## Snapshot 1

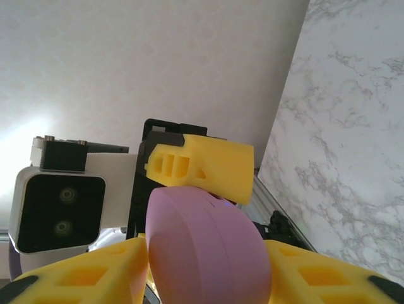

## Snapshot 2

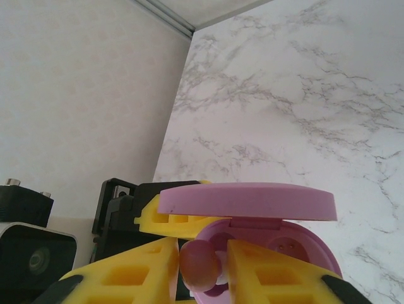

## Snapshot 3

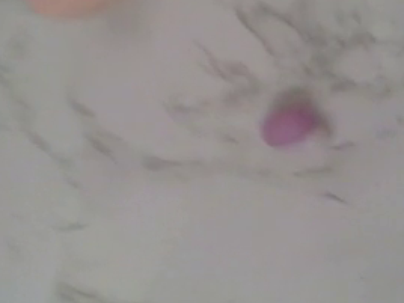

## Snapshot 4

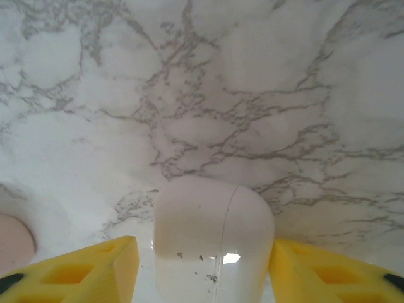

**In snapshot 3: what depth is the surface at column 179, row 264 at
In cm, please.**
Looks like 28.3 cm.

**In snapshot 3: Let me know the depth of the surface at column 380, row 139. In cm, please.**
22.5 cm.

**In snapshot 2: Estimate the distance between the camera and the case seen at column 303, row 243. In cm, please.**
I'd say 8.5 cm.

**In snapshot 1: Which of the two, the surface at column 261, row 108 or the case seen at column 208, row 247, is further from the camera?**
The surface at column 261, row 108 is further away.

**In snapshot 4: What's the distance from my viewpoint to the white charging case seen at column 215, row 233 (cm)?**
About 8.0 cm from the camera.

